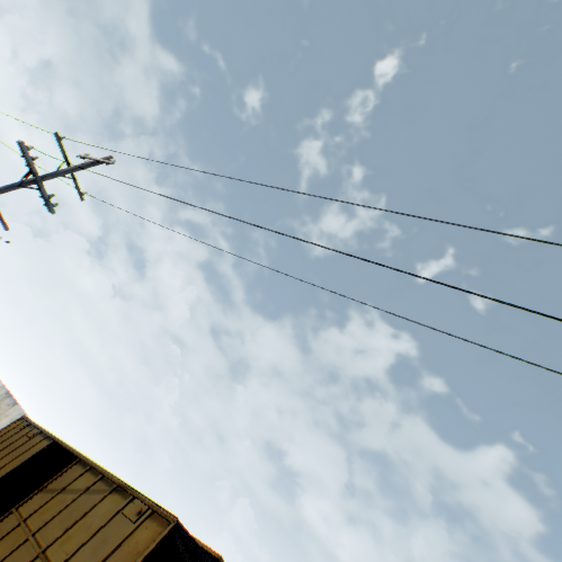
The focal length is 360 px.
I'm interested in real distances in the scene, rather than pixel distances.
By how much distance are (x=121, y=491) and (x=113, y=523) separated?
87cm

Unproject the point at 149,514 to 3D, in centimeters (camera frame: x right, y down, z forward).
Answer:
(-247, 430, 710)

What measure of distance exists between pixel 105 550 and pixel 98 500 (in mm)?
1567

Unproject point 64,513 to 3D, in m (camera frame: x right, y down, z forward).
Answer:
(-4.70, 4.96, 8.26)

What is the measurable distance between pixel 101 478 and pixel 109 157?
33.0 ft

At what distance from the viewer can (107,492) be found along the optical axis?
8.23 meters

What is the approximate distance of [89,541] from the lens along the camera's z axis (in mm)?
7126

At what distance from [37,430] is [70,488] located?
570 cm

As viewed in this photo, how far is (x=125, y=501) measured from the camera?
7693 millimetres

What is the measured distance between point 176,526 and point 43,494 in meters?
4.83

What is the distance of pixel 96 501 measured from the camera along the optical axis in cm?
809

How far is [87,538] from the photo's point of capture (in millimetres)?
7128

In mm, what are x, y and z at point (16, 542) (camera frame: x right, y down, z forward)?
(-5523, 5370, 7988)

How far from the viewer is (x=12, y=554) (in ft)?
25.1

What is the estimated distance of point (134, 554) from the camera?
251 inches

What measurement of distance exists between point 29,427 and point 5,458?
1.98m

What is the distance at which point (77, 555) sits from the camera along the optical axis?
22.6ft

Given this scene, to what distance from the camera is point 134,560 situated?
20.5 ft
